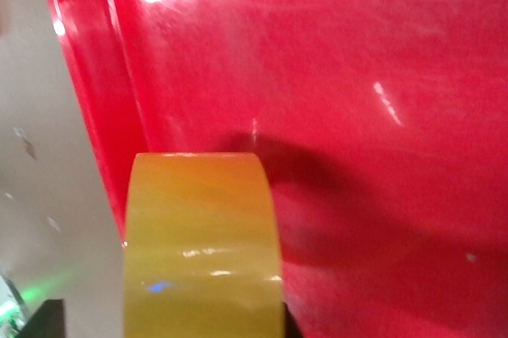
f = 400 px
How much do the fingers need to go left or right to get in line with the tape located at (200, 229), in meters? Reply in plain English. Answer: With respect to the gripper tips, the lateral displacement of the tape located at (200, 229) is 0.011 meters to the right.
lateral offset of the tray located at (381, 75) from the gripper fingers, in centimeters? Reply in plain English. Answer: In the left-right direction, the tray located at (381, 75) is displaced from the claw by 7.3 centimeters to the right.
